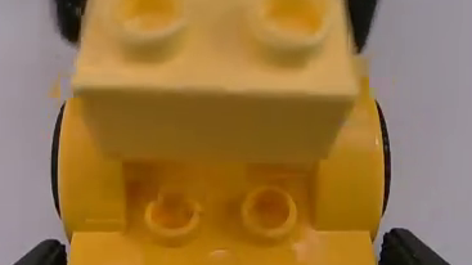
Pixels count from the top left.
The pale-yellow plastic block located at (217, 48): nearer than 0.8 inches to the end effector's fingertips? No
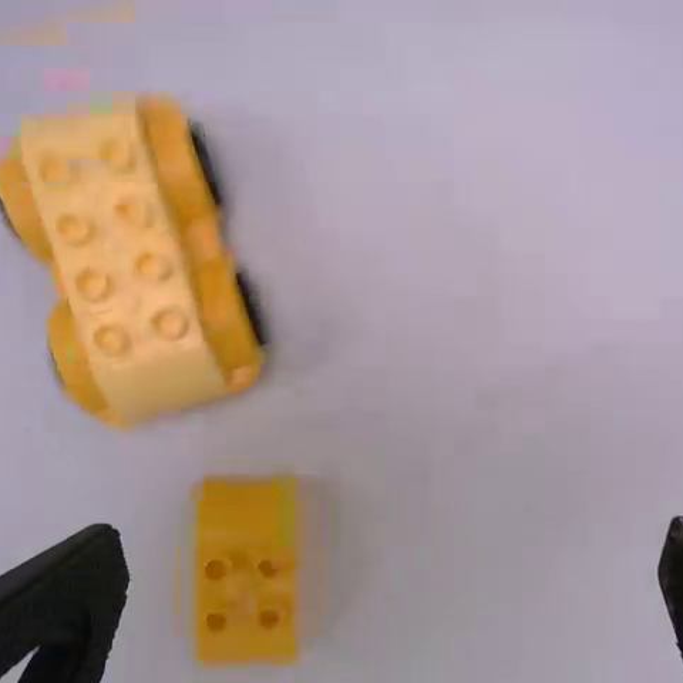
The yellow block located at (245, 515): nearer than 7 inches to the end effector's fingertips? Yes
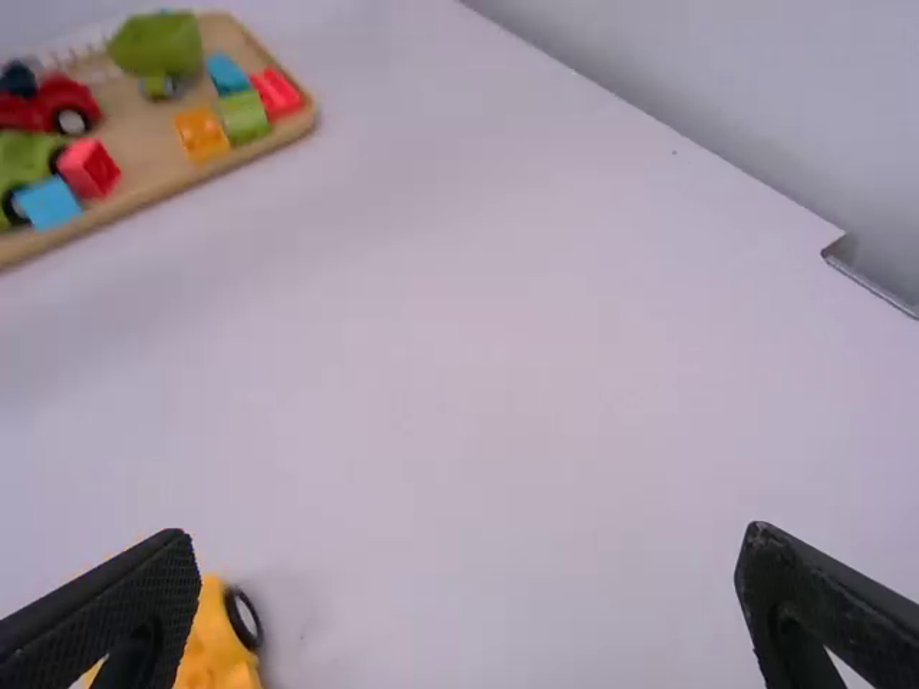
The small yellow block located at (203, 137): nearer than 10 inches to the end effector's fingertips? No
